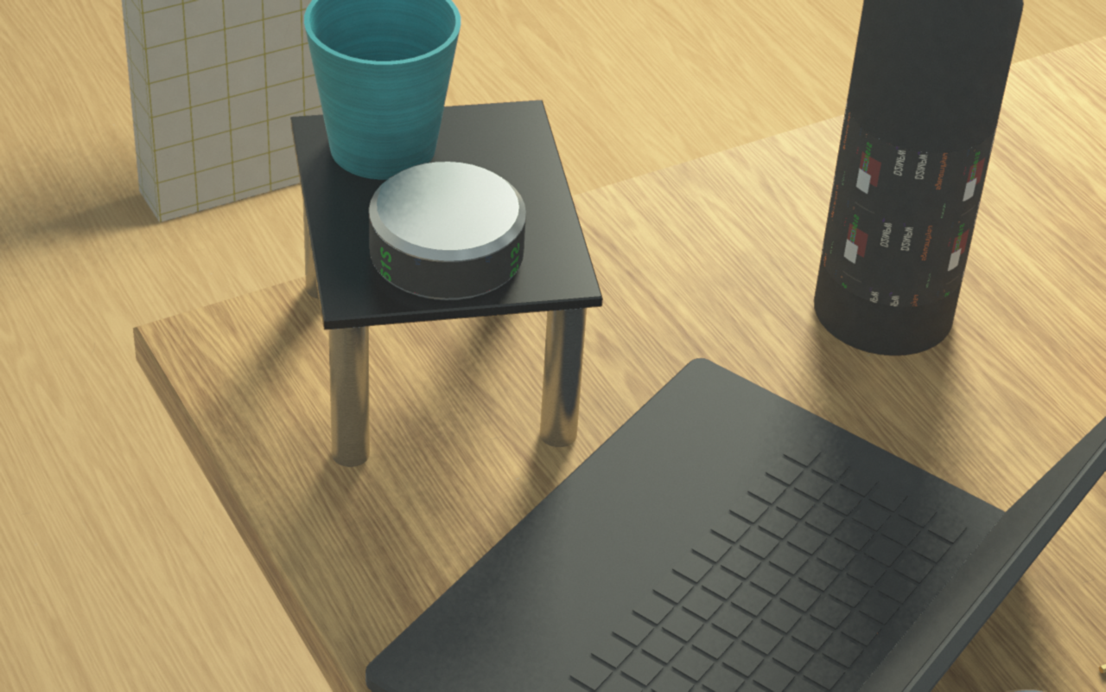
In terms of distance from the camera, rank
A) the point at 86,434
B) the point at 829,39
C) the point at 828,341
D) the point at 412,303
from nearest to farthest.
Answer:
the point at 412,303, the point at 828,341, the point at 86,434, the point at 829,39

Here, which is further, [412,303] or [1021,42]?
[1021,42]

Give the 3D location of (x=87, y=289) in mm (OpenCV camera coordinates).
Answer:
(-534, -65, 2564)

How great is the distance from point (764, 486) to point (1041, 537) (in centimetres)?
28.4

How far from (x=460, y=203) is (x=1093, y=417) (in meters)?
0.412

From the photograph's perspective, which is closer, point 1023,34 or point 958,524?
point 958,524

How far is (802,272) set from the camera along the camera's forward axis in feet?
4.679

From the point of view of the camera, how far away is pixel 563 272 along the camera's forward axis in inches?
48.32

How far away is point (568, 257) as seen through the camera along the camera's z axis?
123.8 centimetres

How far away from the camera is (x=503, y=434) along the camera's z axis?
1.302m

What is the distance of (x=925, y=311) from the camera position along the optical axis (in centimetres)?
135.0

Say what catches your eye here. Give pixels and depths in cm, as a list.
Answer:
- cup [382, 97]: 123.2 cm
- can [447, 230]: 119.4 cm

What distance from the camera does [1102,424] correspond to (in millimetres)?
1147

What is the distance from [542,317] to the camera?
138.1 centimetres

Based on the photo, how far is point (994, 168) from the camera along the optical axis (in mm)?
1519

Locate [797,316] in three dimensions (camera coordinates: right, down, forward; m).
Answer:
(0.153, -0.019, 1.394)

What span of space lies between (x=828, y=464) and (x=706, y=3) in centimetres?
187.3

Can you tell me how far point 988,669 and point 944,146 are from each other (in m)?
0.295
